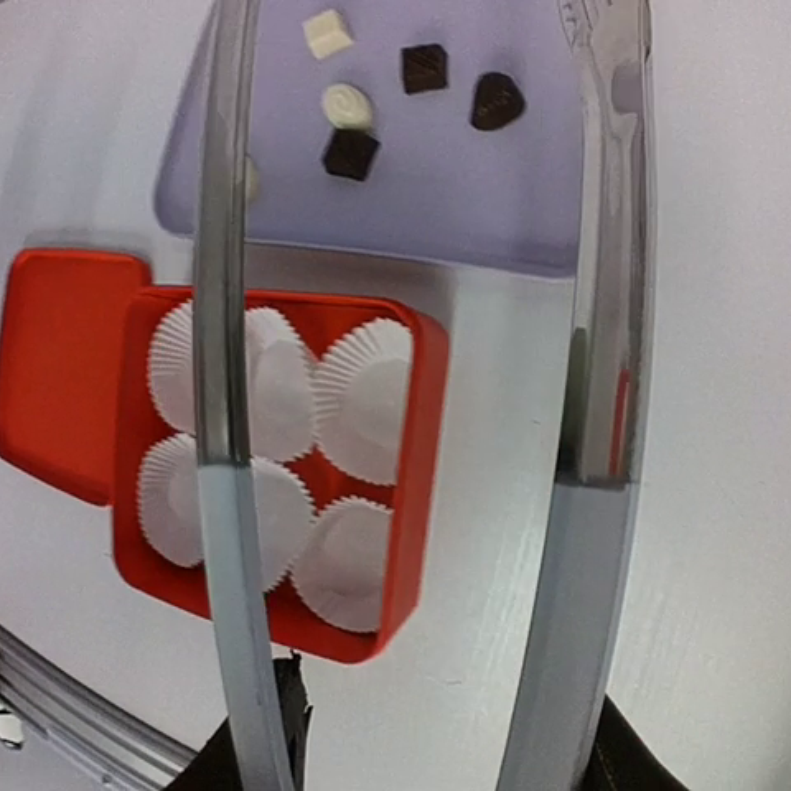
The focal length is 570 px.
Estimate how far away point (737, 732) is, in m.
0.26
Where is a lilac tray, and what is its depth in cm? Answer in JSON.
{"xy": [455, 193], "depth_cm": 30.1}
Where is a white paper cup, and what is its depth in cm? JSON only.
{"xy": [363, 374], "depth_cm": 29.8}
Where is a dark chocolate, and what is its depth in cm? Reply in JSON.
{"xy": [498, 102], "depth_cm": 27.9}
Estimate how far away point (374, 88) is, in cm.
31.3
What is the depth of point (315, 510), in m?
0.31
